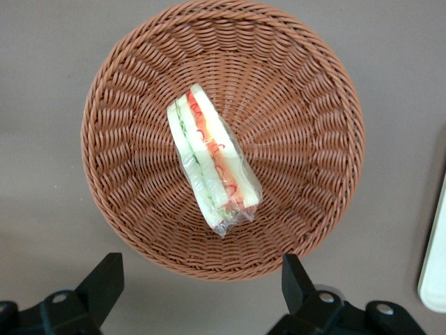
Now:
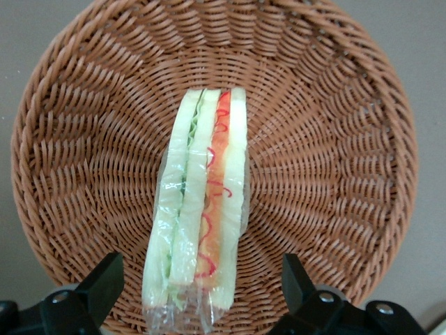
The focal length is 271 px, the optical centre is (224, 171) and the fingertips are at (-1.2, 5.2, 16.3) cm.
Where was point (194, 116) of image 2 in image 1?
[179, 119]
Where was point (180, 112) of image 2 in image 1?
[170, 122]
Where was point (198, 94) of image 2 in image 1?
[174, 105]
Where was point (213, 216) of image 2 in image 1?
[220, 162]
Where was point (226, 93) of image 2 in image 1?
[189, 93]
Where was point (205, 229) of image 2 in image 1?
[220, 172]
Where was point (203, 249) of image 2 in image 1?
[225, 182]
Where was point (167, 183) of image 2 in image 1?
[186, 163]
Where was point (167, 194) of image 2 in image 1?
[189, 168]
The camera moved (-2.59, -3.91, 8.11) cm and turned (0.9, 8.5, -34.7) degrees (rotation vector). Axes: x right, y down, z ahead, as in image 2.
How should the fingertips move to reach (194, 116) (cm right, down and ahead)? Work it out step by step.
Match in image 1: (179, 119)
Lens distortion: small
Without the rotation = (179, 119) rotated by (-0.9, -8.5, 34.7) degrees = (177, 93)
Parallax in y = 93 - 116 = -23 px
Pixels from centre = 93 - 171 = -78 px
Depth = (focal length · move down - pixels from centre · move ahead) / parallax = (271 · (-3.91) - (-78) · 8.11) / (-23) = (-1059.61 - (-632.58)) / (-23) = -427.03 / (-23) = 18.6 cm
Right of the camera = (x - centre x) · depth / focal length = (194 - 224) · 18.6 / 271 = -2.1 cm
Down from the camera = (y - centre y) · depth / focal length = (116 - 171) · 18.6 / 271 = -3.8 cm
Offset = (right, down, depth) - fingertips = (-2.1, -3.8, 18.6) - (-1.2, 5.2, 16.3) = (-0.9, -9.0, 2.3) cm
Between the fingers? no
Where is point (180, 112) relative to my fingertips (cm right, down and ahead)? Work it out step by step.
Match in image 1: (170, 122)
Lens distortion: small
Without the rotation = (170, 122) rotated by (-0.9, -8.5, 34.7) degrees = (167, 90)
Parallax in y = 90 - 112 = -22 px
Pixels from centre = 90 - 171 = -81 px
Depth = (focal length · move down - pixels from centre · move ahead) / parallax = (271 · (-3.91) - (-81) · 8.11) / (-22) = (-1059.61 - (-656.91)) / (-22) = -402.7 / (-22) = 18.3 cm
Right of the camera = (x - centre x) · depth / focal length = (180 - 224) · 18.3 / 271 = -3.0 cm
Down from the camera = (y - centre y) · depth / focal length = (112 - 171) · 18.3 / 271 = -4.0 cm
Offset = (right, down, depth) - fingertips = (-3.0, -4.0, 18.3) - (-1.2, 5.2, 16.3) = (-1.8, -9.2, 2.0) cm
Between the fingers? no
